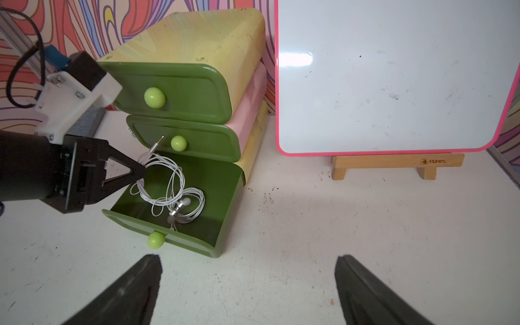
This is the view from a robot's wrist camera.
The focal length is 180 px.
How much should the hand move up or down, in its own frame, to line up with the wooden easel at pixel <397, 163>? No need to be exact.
50mm down
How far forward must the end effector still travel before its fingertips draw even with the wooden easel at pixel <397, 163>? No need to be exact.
210mm
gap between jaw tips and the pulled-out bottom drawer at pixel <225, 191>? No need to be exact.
265mm
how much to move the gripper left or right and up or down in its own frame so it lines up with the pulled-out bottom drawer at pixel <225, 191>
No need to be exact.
53mm left; 118mm down
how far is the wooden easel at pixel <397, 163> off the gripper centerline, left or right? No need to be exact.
243mm right
